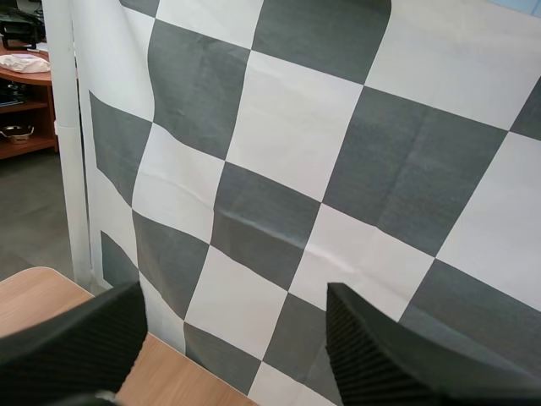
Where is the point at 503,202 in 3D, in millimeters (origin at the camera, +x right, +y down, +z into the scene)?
(239, -4, 336)

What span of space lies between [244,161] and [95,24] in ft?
1.06

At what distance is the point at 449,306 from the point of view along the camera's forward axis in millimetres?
386

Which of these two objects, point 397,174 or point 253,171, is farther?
point 253,171

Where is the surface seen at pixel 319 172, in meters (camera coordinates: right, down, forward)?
(0.060, -0.044, 0.420)

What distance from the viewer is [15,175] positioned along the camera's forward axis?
1.95 m

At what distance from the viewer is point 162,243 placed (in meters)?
0.58

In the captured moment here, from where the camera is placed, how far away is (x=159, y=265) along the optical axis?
1.997 feet

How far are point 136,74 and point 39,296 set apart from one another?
0.47m

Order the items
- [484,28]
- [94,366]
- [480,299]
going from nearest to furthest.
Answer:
1. [94,366]
2. [484,28]
3. [480,299]

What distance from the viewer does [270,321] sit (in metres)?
0.53

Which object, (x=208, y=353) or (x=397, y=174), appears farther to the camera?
(x=208, y=353)

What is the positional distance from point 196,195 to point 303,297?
0.747 feet

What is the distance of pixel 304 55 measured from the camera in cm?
38.7

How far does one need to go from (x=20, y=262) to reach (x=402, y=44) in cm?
177.4

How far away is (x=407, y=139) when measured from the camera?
0.36 meters

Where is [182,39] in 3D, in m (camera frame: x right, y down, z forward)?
(-0.124, -0.229, 0.446)

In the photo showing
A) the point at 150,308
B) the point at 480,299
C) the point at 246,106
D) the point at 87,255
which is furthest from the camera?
the point at 87,255

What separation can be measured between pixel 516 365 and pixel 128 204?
0.61 metres

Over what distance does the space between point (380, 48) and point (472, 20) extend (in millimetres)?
87

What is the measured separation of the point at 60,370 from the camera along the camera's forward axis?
0.243 ft

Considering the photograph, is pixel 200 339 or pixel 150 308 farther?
pixel 150 308

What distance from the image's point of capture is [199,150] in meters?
0.49
